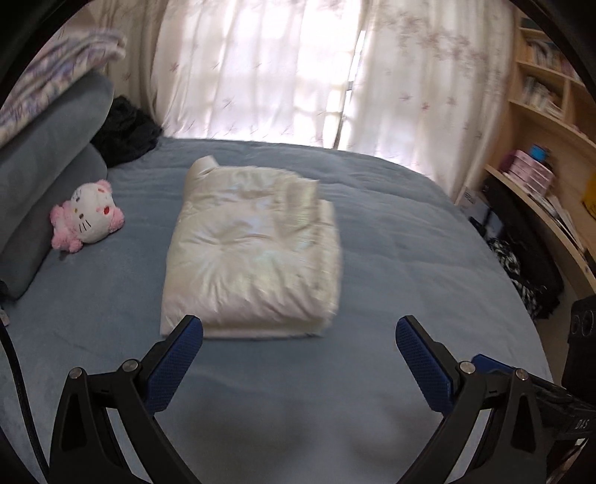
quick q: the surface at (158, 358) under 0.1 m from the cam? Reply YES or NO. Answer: YES
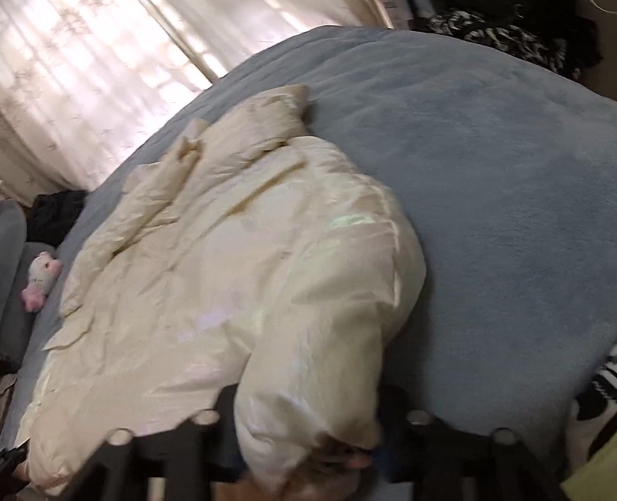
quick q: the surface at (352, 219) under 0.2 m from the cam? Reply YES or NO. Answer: YES
